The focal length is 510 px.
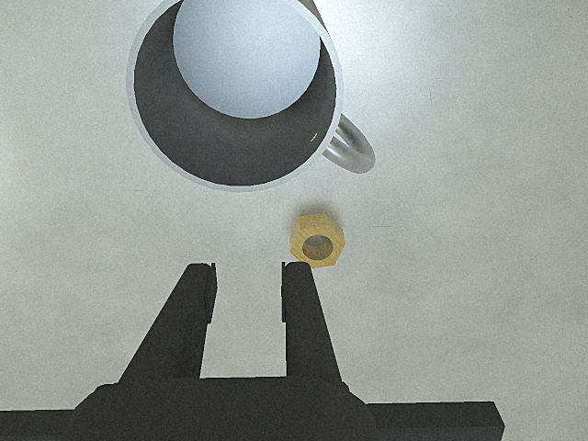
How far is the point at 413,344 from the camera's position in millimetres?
402

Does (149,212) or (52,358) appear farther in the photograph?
(52,358)

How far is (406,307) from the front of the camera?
38.2 cm

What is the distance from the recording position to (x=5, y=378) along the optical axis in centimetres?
40.8

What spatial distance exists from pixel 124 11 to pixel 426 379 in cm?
35.3

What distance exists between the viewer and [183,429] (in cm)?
6.4

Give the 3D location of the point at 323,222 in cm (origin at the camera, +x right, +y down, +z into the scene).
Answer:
(1.9, 0.1, 32.6)

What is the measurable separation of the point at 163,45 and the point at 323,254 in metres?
0.166

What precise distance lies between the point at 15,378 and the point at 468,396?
377 mm

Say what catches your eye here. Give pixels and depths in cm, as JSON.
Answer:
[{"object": "mug", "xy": [241, 93], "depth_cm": 29.0}, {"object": "nut", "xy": [321, 252], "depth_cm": 34.4}]

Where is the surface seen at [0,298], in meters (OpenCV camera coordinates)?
(-0.213, 0.056, 0.366)

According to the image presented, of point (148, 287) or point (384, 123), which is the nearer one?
point (384, 123)

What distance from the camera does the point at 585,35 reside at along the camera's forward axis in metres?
0.283

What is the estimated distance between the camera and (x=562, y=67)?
29.2 centimetres

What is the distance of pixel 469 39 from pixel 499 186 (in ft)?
0.327

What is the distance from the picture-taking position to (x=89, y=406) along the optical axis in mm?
70

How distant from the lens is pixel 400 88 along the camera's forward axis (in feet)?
0.970

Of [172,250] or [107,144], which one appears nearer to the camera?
[107,144]
